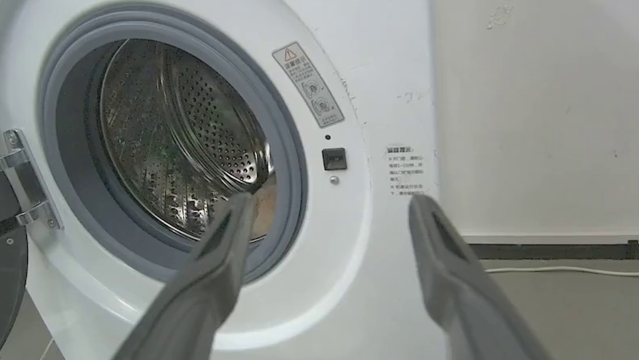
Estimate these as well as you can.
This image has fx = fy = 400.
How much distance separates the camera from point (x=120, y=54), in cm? About 49.5 cm.
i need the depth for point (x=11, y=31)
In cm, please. About 42.6 cm.
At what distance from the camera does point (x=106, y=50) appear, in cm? About 45.4 cm.
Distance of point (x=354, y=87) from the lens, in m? About 0.327 m.
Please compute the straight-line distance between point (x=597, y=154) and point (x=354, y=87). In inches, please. About 28.2 in.
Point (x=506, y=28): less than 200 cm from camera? Yes.
